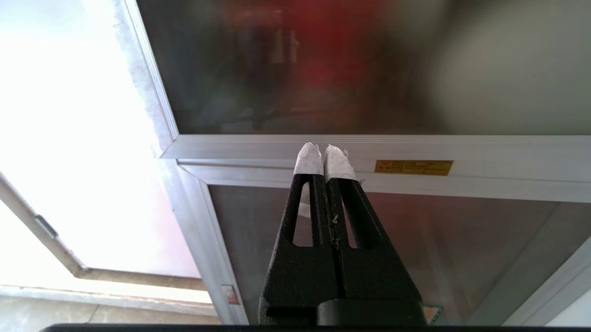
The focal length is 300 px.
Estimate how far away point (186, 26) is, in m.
0.29
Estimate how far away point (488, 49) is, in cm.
28.3
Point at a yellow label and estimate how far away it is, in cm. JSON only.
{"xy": [413, 166], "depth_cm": 35.5}
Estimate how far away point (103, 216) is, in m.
0.86
